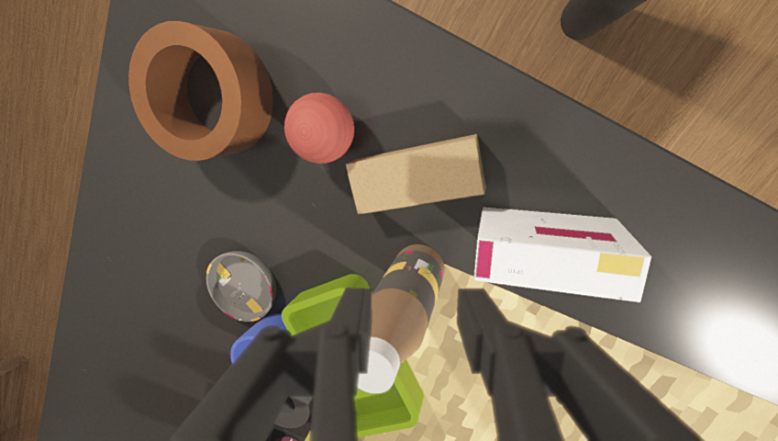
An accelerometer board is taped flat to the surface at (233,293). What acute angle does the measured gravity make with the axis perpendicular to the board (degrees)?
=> 0
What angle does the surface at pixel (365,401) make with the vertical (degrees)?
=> 90
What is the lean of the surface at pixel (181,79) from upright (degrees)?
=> 0
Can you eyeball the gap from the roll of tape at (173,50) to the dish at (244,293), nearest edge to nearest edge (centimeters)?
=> 10.1
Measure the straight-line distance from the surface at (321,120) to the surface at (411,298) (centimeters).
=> 14.8
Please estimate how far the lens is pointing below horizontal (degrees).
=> 67
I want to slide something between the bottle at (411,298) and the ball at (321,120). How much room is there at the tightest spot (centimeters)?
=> 10.0
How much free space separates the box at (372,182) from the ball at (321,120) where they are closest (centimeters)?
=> 0.7
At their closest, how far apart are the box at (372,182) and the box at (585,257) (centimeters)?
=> 1.7
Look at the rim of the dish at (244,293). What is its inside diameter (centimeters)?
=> 7.6
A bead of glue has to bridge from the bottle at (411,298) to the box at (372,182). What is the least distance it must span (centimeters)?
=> 4.3
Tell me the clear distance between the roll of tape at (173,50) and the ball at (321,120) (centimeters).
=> 3.3
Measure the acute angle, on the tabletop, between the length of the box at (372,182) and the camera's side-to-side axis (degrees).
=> 13
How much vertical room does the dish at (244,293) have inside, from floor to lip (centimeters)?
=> 1.1
